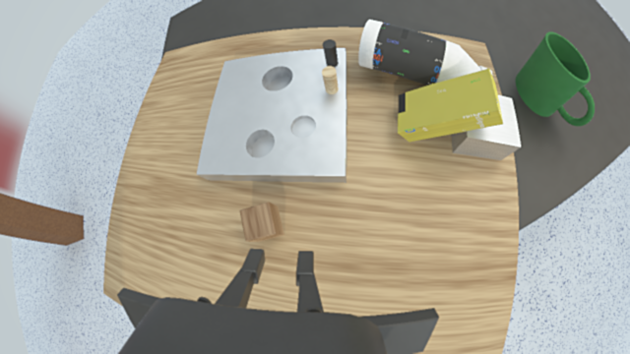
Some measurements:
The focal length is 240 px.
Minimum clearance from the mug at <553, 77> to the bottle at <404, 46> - 6.5 centimeters
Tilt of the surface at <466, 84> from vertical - 50°
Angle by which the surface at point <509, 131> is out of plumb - 90°
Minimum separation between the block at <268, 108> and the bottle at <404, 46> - 1.4 centimeters
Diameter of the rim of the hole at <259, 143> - 2.9 centimeters
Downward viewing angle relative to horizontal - 72°
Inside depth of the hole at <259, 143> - 1.5 centimeters
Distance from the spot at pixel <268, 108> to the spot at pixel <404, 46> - 14.8 centimeters
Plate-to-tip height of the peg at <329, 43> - 3.0 centimeters
